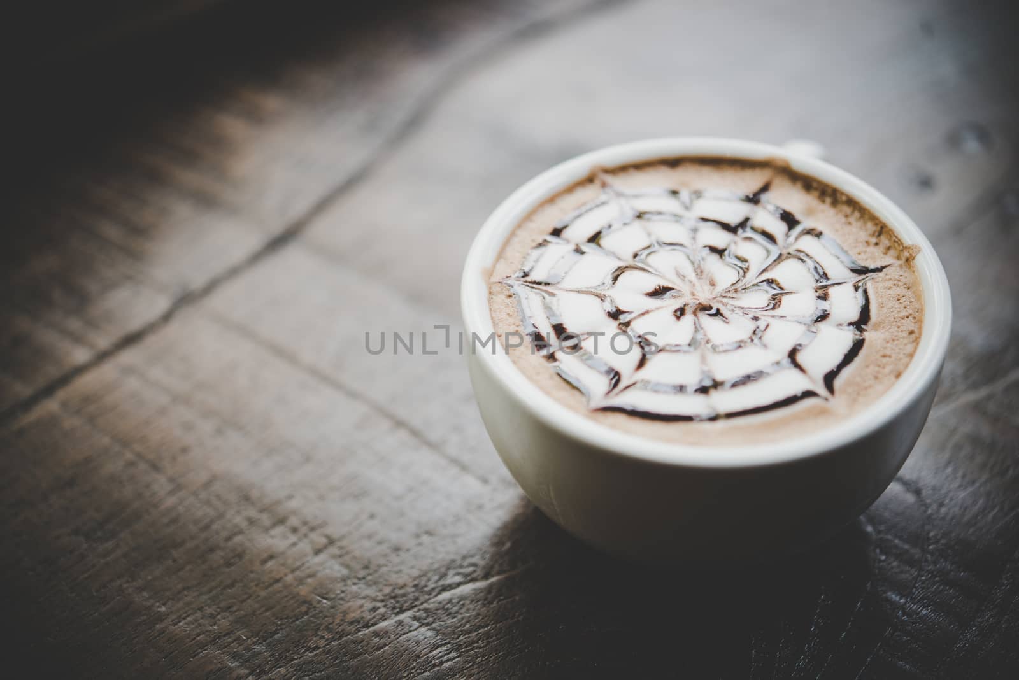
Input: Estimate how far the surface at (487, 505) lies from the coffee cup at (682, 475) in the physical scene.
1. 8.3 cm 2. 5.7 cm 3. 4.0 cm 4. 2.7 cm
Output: 1
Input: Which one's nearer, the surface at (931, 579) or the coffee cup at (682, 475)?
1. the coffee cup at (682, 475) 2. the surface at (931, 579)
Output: 1
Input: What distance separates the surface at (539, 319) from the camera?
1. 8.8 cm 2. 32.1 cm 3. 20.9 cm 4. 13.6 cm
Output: 3
